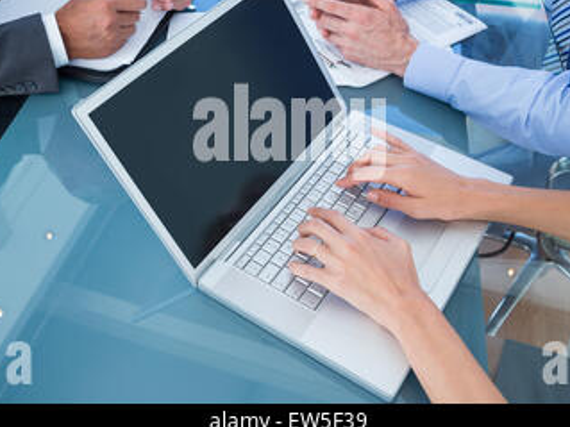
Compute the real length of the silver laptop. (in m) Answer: approx. 0.409 m
